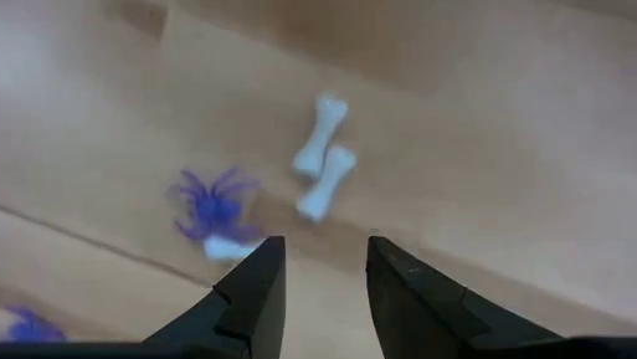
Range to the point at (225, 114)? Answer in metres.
0.130 m.
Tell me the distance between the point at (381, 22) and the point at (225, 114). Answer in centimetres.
5.6 cm.
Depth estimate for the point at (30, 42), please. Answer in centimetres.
12.8 cm.
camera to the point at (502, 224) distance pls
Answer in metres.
0.133 m.
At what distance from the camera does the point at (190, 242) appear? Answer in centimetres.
14.2 cm.
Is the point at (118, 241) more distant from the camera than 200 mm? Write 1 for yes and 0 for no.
0
